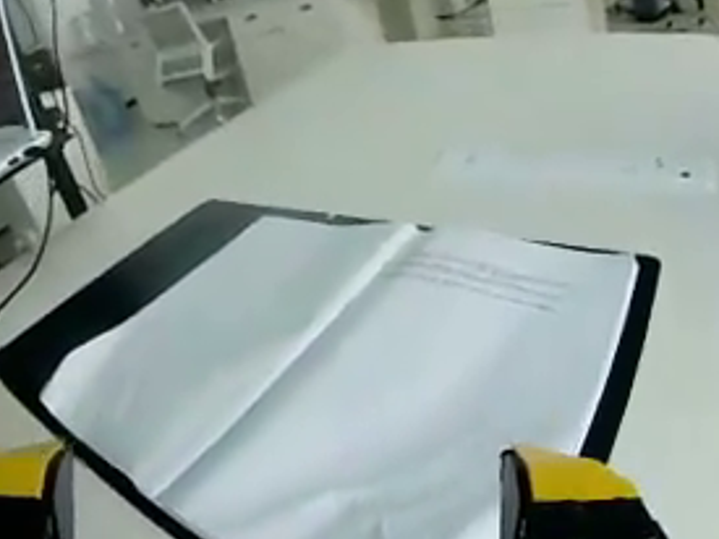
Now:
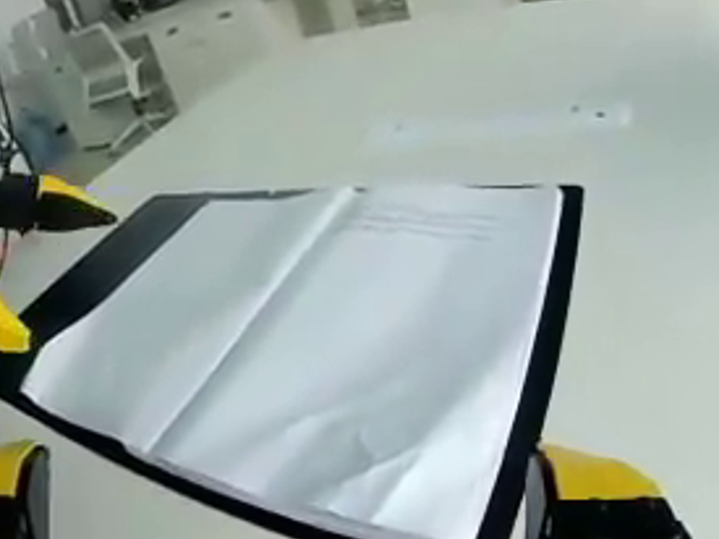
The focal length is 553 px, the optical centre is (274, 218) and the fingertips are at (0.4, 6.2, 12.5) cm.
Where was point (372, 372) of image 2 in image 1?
[408, 450]
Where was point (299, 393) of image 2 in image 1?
[326, 461]
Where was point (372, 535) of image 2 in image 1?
out of view
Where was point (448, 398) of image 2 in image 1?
[484, 496]
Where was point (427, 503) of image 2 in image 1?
out of view
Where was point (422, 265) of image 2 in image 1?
[479, 330]
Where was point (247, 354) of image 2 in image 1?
[277, 404]
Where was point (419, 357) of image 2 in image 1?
[460, 441]
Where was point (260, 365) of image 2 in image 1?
[289, 420]
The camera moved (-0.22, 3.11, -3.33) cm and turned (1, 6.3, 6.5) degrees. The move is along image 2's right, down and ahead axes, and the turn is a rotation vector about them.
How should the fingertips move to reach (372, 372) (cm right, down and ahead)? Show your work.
Match in image 1: (408, 450)
Lens distortion: too large to triangulate
Depth: about 29.7 cm
Right of the camera: about 5.4 cm
Down from the camera: about 8.6 cm
From the fingertips = (right, down, depth) - fingertips = (5.4, 8.6, 29.7) - (0.4, 6.2, 12.5) = (5.0, 2.4, 17.2) cm
If I closed now, would that point be between the fingertips? no
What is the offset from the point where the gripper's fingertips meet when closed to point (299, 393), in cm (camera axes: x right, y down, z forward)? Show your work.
Match in image 1: (326, 461)
Lens distortion: too large to triangulate
Depth: about 30.2 cm
Right of the camera: about 1.4 cm
Down from the camera: about 9.9 cm
From the fingertips = (right, down, depth) - fingertips = (1.4, 9.9, 30.2) - (0.4, 6.2, 12.5) = (1.0, 3.7, 17.7) cm
If I closed now, would that point be between the fingertips? no
